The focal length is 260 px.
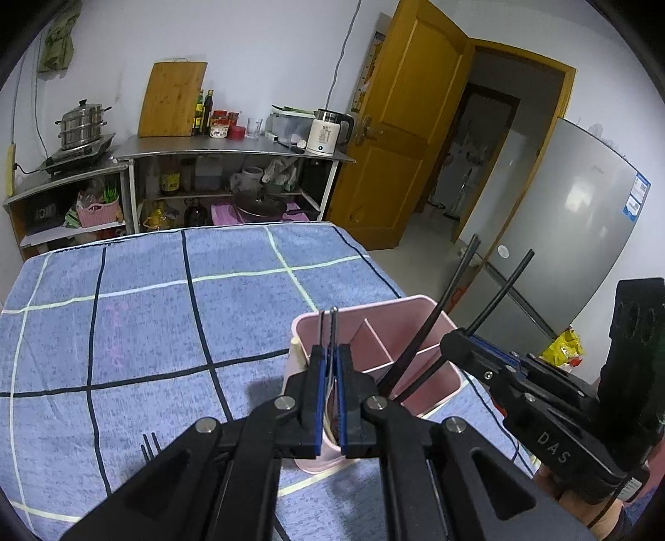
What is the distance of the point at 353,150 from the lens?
1308 millimetres

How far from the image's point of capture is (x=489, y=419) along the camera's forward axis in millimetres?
292

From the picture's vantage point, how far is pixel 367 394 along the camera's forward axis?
0.279 ft

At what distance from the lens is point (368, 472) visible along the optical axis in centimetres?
21.7

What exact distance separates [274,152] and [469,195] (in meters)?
3.45

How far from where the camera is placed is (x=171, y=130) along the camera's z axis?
0.97 m

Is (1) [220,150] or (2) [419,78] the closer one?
(1) [220,150]

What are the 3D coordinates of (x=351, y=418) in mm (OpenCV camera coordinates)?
(7, 42, 73)

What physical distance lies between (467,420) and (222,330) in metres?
0.36

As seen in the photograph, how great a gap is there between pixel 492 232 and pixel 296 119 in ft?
7.84

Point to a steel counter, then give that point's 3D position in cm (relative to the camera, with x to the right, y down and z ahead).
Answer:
(233,146), at (-43.7, -63.9, 99.0)

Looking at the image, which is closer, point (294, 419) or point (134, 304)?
point (294, 419)

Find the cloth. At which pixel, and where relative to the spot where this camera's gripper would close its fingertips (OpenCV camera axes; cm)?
(125,325), offset (-26.8, 1.7, 12.6)

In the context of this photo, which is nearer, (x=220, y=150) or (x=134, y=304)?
(x=134, y=304)

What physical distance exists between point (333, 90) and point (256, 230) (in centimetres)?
141.9

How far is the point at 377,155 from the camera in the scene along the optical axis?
4.623 feet

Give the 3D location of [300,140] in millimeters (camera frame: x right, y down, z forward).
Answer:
(-149, -775, 1205)

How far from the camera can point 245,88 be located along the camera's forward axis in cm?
105.7

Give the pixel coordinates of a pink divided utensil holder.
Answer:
(424,366)

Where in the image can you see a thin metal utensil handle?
(333,325)

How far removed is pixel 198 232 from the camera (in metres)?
0.43

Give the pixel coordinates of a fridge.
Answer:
[582,250]
